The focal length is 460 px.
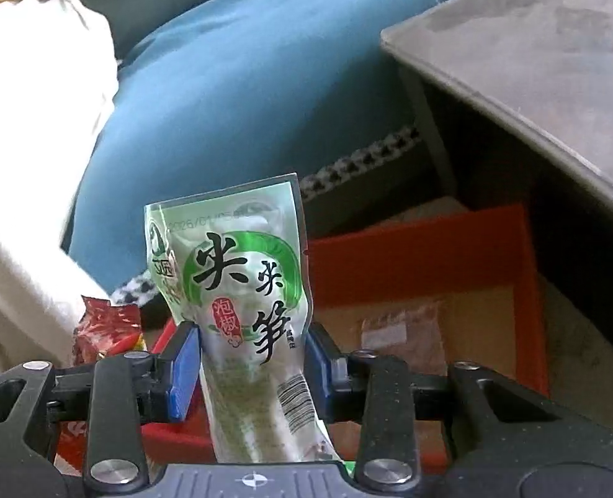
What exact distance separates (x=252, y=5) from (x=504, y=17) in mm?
428

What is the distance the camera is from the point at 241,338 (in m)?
0.126

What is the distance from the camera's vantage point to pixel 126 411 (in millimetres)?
70

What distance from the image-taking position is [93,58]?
600 mm

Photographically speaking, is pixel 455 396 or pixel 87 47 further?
pixel 87 47

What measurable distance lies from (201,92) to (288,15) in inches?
6.26

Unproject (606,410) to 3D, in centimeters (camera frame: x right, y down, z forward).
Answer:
(18.5, 9.9, 22.7)

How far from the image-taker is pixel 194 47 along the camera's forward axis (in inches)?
22.22

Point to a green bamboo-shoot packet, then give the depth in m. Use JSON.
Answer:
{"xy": [244, 298], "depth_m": 0.125}

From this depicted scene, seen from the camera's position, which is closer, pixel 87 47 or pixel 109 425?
pixel 109 425

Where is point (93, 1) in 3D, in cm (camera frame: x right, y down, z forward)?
(-38.8, -46.3, 70.8)

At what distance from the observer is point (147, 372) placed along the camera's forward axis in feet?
0.308

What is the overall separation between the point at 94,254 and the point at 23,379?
0.326 metres

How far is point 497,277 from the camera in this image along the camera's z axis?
330mm

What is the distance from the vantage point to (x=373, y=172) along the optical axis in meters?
0.412

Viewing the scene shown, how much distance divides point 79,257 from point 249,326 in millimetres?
308

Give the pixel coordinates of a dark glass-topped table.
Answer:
(596, 67)

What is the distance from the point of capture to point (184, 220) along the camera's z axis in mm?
125
